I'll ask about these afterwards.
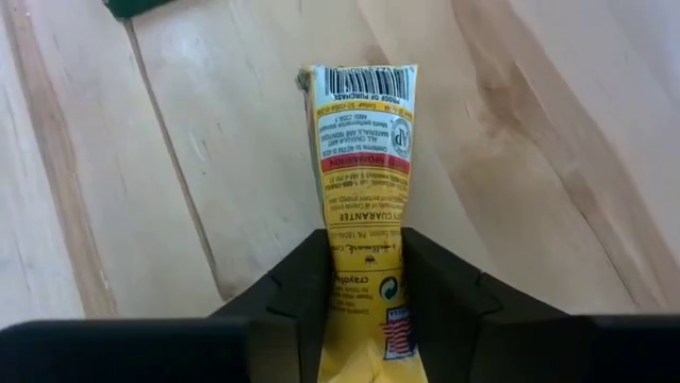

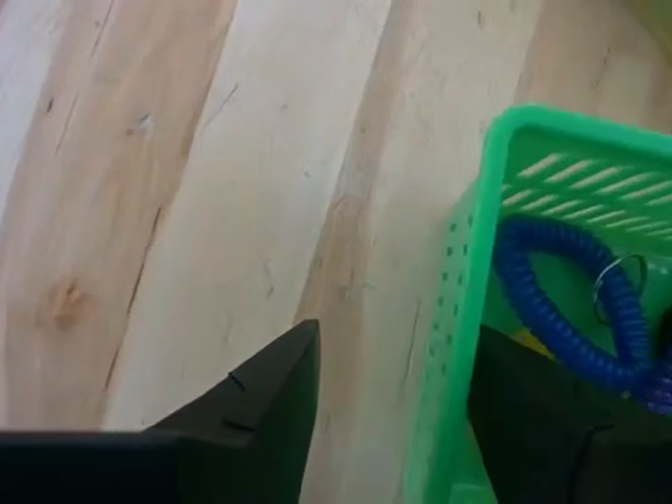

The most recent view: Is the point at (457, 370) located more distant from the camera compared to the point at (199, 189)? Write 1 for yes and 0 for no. 0
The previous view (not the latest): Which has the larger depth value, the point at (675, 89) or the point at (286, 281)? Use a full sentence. Comparing the point at (675, 89) with the point at (286, 281), the object at greater depth is the point at (675, 89).
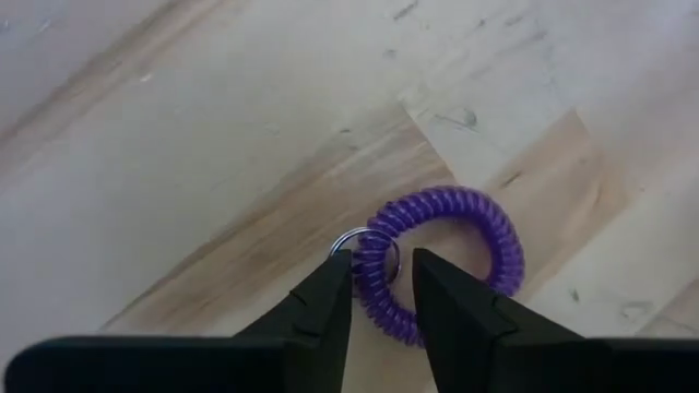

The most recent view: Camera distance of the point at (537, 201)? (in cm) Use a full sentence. The depth of the point at (537, 201) is 12.1 centimetres.
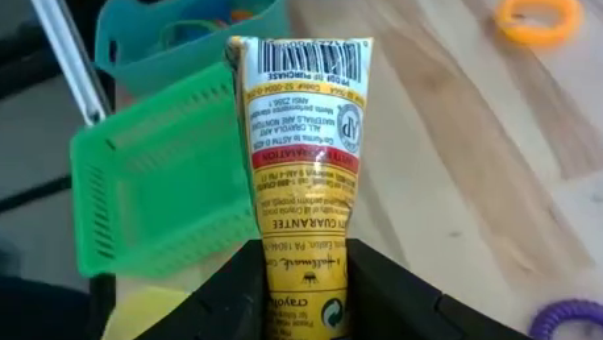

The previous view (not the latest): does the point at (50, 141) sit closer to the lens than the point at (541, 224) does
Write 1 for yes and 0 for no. 1
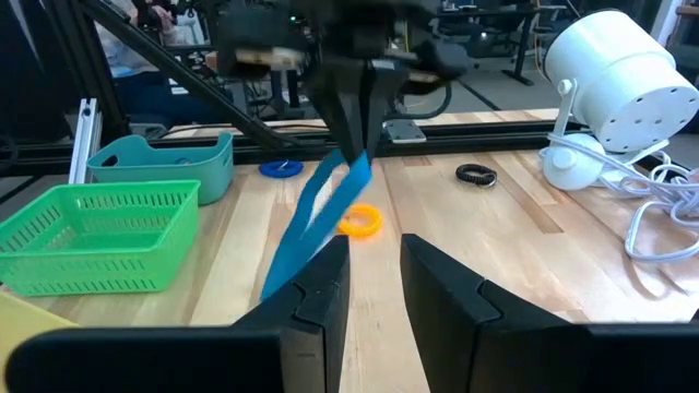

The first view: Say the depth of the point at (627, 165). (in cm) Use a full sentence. Relative to the camera, the point at (627, 165) sits at a depth of 12.7 centimetres.
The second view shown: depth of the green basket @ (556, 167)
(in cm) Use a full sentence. The z-distance from the camera to the green basket @ (556, 167) is 10.0 centimetres.
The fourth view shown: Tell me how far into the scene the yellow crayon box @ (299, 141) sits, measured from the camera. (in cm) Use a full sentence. From the lens, the yellow crayon box @ (299, 141) is about 9.5 centimetres away.
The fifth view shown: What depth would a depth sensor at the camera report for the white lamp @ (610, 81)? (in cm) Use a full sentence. The white lamp @ (610, 81) appears at a camera distance of 37.7 centimetres.
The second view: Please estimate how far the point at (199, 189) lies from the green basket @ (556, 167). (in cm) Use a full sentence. The distance of the point at (199, 189) from the green basket @ (556, 167) is about 9.6 centimetres.
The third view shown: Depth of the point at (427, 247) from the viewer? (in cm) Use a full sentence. The depth of the point at (427, 247) is 11.5 centimetres.
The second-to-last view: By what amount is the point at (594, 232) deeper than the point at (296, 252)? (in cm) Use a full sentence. The range offset of the point at (594, 232) beyond the point at (296, 252) is 14.2 centimetres.
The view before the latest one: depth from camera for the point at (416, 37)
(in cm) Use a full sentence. The camera sees the point at (416, 37) at a depth of 33.5 centimetres.
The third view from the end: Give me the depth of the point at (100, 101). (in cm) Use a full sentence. Seen from the camera, the point at (100, 101) lies at a depth of 9.4 centimetres.
